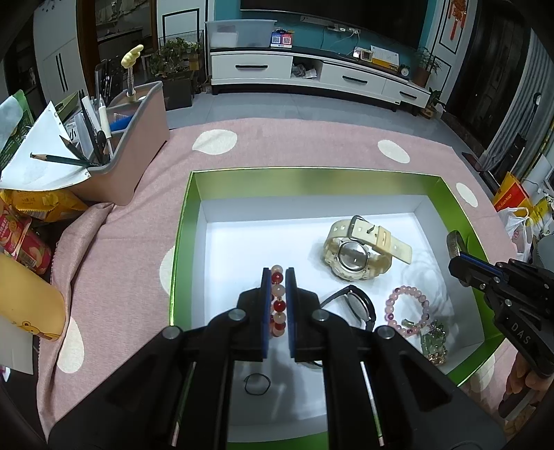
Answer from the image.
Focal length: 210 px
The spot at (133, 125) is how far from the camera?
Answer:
That's 20.2 cm.
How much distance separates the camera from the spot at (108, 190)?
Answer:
About 19.7 cm.
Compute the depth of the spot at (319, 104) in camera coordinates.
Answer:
I'd estimate 146.4 cm.
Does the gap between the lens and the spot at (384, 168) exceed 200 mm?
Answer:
Yes.
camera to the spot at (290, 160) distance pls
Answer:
The spot at (290, 160) sits about 29.7 cm away.
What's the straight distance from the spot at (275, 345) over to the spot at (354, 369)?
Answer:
Close to 12.1 cm.
